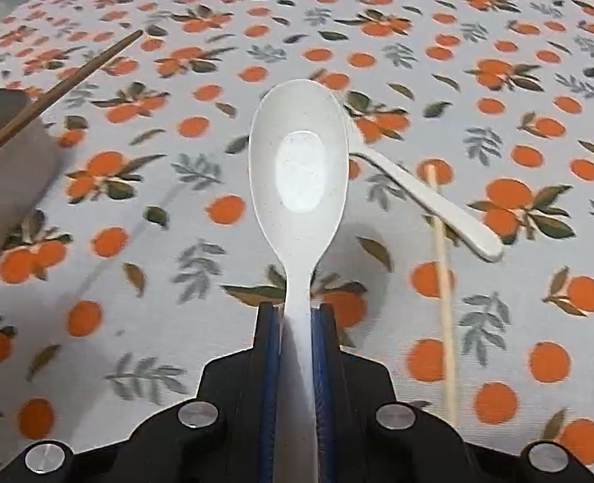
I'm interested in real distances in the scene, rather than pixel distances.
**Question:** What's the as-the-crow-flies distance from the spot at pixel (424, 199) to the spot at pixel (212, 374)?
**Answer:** 0.186 m

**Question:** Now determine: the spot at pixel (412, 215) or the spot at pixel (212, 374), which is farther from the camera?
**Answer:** The spot at pixel (412, 215)

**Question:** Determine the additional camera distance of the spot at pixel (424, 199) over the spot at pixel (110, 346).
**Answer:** 0.037 m

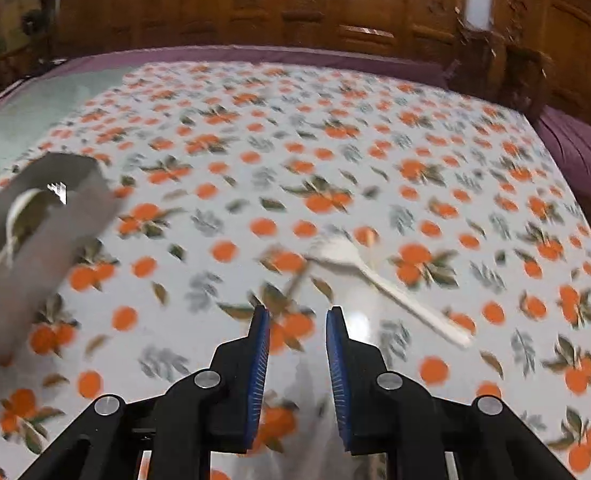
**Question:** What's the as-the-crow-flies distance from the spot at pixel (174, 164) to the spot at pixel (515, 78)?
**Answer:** 0.849 m

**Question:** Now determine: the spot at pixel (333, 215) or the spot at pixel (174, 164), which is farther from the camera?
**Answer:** The spot at pixel (174, 164)

